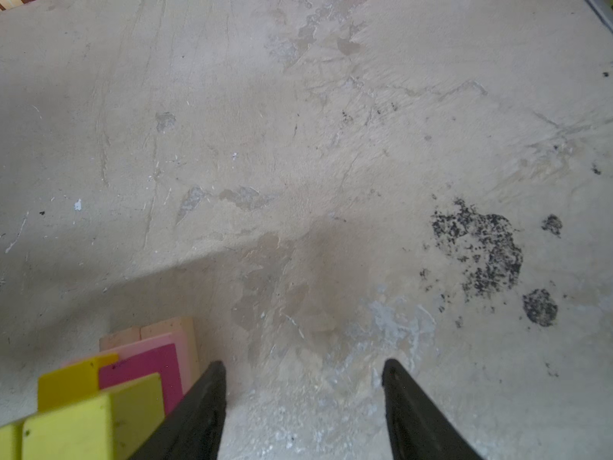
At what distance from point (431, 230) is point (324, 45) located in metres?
0.161

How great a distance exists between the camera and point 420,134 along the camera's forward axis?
183mm

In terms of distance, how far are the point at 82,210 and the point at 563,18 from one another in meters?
0.385

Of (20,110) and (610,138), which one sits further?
(20,110)

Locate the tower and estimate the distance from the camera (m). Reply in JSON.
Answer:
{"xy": [134, 370], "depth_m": 0.112}

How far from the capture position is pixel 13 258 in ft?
0.592

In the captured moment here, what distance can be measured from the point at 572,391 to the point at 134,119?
1.074ft

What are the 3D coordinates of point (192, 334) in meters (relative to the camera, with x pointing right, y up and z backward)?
(-0.069, -0.059, -0.156)

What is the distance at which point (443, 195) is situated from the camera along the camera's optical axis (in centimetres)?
17.0

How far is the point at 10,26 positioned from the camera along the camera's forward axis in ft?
0.801

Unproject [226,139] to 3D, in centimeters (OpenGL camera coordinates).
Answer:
(-6.0, 6.3, -19.3)

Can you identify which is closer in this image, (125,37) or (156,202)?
(156,202)

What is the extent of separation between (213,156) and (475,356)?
0.205 m

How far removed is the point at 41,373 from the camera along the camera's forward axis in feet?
0.522

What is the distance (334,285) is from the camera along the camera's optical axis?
0.160m

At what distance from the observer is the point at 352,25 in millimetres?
213

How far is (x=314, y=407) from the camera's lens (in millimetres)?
144

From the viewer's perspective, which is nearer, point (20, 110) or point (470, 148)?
point (470, 148)
